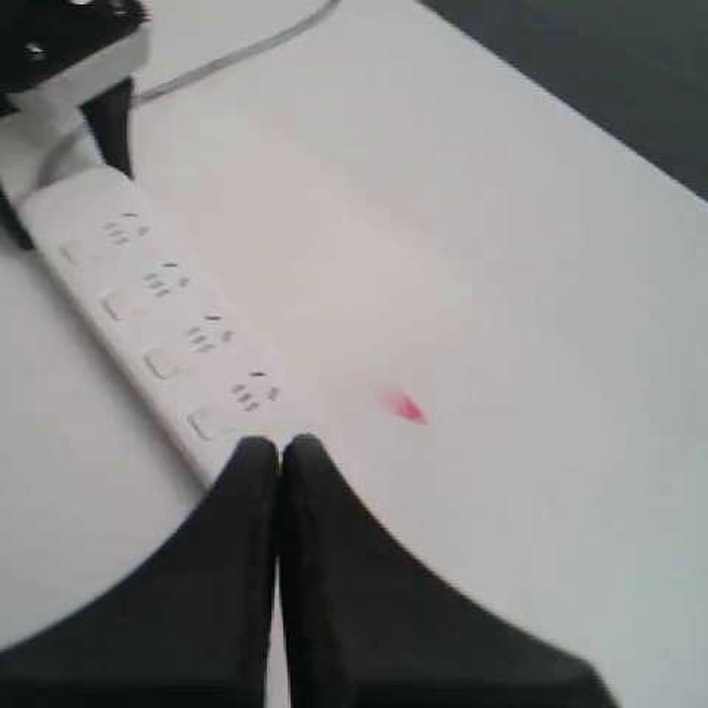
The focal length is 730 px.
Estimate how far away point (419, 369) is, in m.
0.452
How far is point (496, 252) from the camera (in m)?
0.504
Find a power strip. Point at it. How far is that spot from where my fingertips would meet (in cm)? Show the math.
Where the fingertips would meet: at (279, 528), depth ~ 12.0 cm
Power strip: at (214, 387), depth ~ 39.6 cm
Ahead = object depth - fingertip depth = 39.6 - 12.0 = 27.6 cm
Right of the fingertips ~ -3.2 cm
Down from the fingertips ~ 0.1 cm
Total distance = sqrt(ahead**2 + right**2 + down**2) = sqrt(27.6**2 + (-3.2)**2 + 0.1**2) = 27.8 cm
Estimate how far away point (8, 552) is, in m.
0.372
